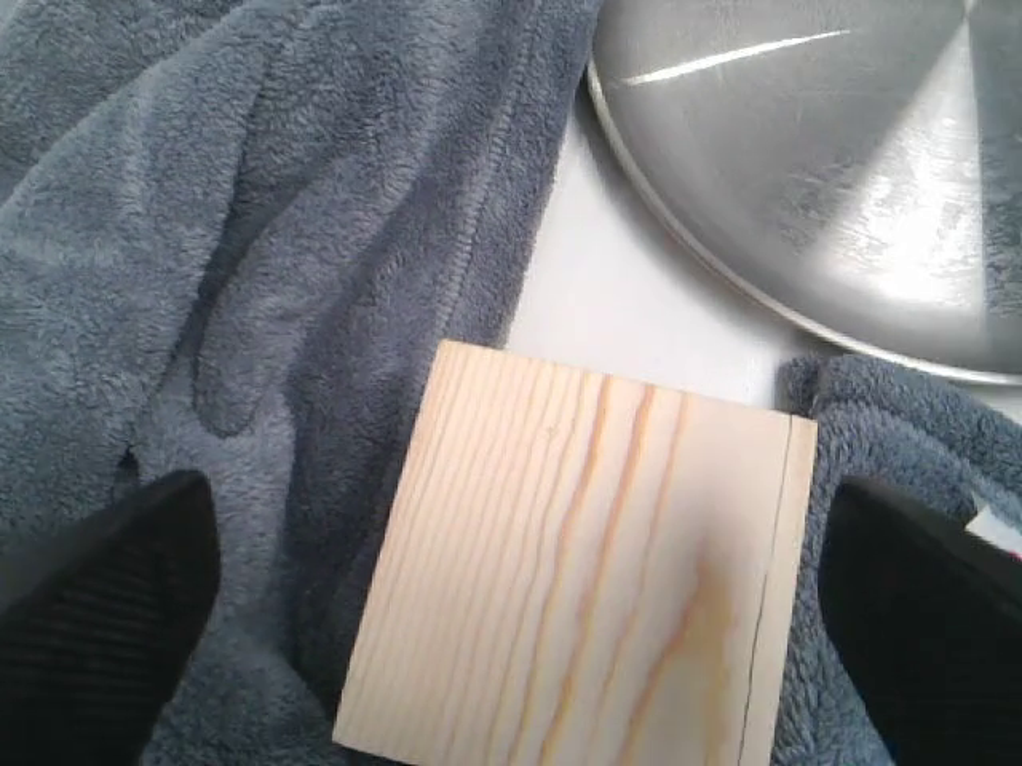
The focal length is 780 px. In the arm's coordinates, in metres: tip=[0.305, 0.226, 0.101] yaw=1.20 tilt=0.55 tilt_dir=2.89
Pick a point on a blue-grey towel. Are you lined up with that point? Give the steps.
Blue-grey towel: at (321, 240)
Going straight down, the gripper lands at: (526, 556)
Gap right in the picture ≈ -0.064 m
Gap up in the picture ≈ 0.085 m
Picture right, in the arm's axes = (cos(yaw), sin(yaw)) = (cos(1.20), sin(1.20)) = (0.362, 0.932)
Picture up, in the arm's axes = (-sin(yaw), cos(yaw)) = (-0.932, 0.362)
Move = gap right × picture right + gap up × picture up = -0.064 × (0.362, 0.932) + 0.085 × (-0.932, 0.362) = (-0.102, -0.029) m
New position = tip + move = (0.305, 0.226) + (-0.102, -0.029) = (0.203, 0.197) m
Distance to move = √((-0.102)² + (-0.029)²) = 0.106 m
Lined up (within 0.02 m)? 0.106 ≥ 0.02, so no
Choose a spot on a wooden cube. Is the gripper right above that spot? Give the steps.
Wooden cube: at (590, 573)
Going straight down, the gripper lands at: (526, 556)
Gap right in the picture ≈ 0.012 m
Gap up in the picture ≈ -0.003 m
Picture right, in the arm's axes = (cos(yaw), sin(yaw)) = (cos(1.20), sin(1.20)) = (0.362, 0.932)
Picture up, in the arm's axes = (-sin(yaw), cos(yaw)) = (-0.932, 0.362)
Move = gap right × picture right + gap up × picture up = 0.012 × (0.362, 0.932) + (-0.003) × (-0.932, 0.362) = (0.007, 0.010) m
New position = tip + move = (0.305, 0.226) + (0.007, 0.010) = (0.312, 0.236) m
Distance to move = √(0.007² + 0.010²) = 0.012 m
Lined up (within 0.02 m)? 0.012 < 0.02, so yes
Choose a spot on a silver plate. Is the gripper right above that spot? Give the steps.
Silver plate: at (815, 161)
Going straight down, the gripper lands at: (526, 556)
Gap right in the picture ≈ 0.089 m
Gap up in the picture ≈ 0.122 m
Picture right, in the arm's axes = (cos(yaw), sin(yaw)) = (cos(1.20), sin(1.20)) = (0.362, 0.932)
Picture up, in the arm's axes = (-sin(yaw), cos(yaw)) = (-0.932, 0.362)
Move = gap right × picture right + gap up × picture up = 0.089 × (0.362, 0.932) + 0.122 × (-0.932, 0.362) = (-0.081, 0.127) m
New position = tip + move = (0.305, 0.226) + (-0.081, 0.127) = (0.224, 0.353) m
Distance to move = √((-0.081)² + 0.127²) = 0.151 m
Lined up (within 0.02 m)? 0.151 ≥ 0.02, so no
